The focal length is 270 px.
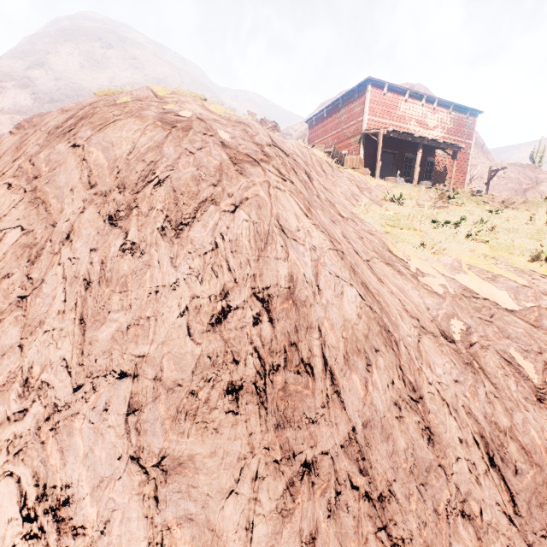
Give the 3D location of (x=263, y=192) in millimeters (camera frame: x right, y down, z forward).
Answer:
(-124, -1016, 3439)

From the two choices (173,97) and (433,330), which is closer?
(433,330)

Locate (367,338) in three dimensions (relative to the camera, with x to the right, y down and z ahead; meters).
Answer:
(1.03, 0.72, 3.00)

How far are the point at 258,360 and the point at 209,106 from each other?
228 inches

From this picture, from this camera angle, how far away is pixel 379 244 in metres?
5.05

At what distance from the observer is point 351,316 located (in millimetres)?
3074

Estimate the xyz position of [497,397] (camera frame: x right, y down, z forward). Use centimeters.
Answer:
(254, 141, 311)

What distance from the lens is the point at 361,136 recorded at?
17.5m

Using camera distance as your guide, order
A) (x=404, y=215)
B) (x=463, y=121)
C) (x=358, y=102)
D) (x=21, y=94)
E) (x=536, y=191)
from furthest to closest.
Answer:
(x=21, y=94)
(x=536, y=191)
(x=463, y=121)
(x=358, y=102)
(x=404, y=215)

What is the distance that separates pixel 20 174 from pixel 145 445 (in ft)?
14.1

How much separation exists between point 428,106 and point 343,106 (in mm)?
5757

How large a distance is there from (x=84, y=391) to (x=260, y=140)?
4.41m

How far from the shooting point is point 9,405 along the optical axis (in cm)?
255

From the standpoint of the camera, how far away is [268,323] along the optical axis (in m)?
2.80

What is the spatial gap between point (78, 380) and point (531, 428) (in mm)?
4702

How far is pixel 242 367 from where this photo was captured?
2.67 metres

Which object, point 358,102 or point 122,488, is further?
point 358,102

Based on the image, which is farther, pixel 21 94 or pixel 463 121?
pixel 21 94

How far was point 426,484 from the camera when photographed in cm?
255

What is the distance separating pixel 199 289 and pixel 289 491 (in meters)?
2.03

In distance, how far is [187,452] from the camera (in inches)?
96.0

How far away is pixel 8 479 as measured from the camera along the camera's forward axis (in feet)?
7.56

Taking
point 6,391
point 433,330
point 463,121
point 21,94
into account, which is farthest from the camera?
point 21,94
